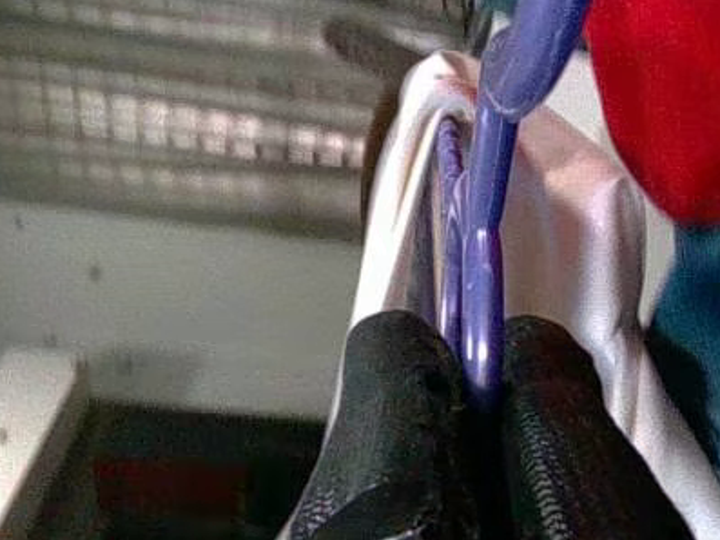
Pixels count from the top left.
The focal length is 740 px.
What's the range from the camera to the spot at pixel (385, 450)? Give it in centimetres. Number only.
6.4

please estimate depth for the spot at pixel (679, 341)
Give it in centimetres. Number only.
16.4

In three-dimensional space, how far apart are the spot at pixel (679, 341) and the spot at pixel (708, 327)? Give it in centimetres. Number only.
0.9

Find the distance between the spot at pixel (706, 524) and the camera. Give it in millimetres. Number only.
140

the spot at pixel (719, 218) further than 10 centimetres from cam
Yes

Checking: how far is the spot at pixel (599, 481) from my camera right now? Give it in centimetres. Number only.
6.2

